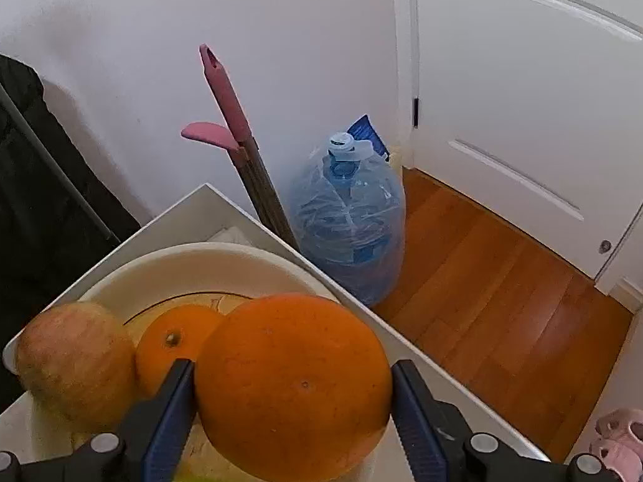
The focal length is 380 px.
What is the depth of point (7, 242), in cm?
37.2
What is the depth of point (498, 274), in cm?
100.5
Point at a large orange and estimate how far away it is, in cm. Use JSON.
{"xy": [291, 378], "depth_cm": 9.7}
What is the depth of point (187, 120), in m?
0.69
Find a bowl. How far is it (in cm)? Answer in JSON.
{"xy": [173, 271], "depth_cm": 22.4}
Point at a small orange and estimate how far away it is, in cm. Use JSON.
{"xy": [181, 330], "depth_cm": 17.2}
